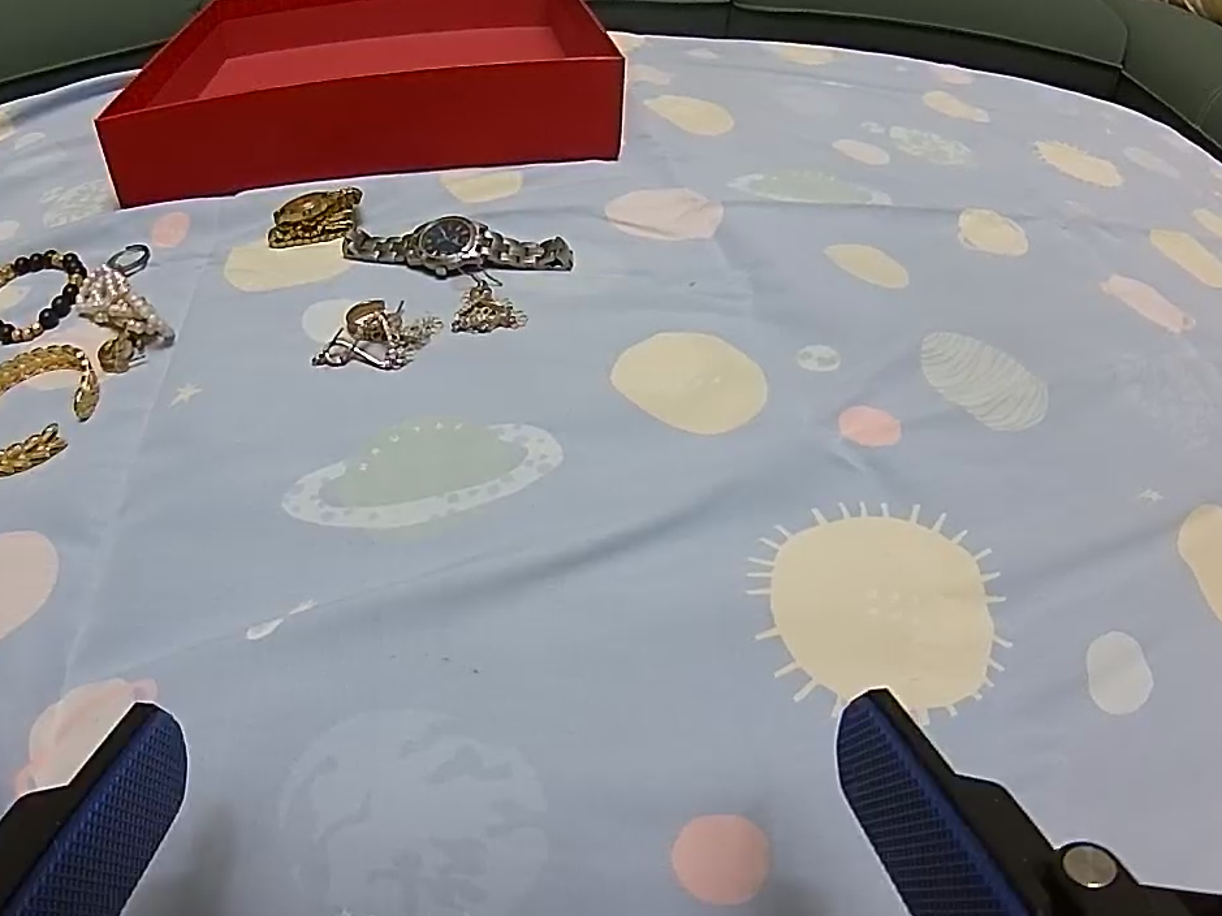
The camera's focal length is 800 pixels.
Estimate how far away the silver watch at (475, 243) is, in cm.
30.5
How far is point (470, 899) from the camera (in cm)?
13.6
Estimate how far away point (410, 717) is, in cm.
16.3
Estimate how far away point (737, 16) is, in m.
0.903
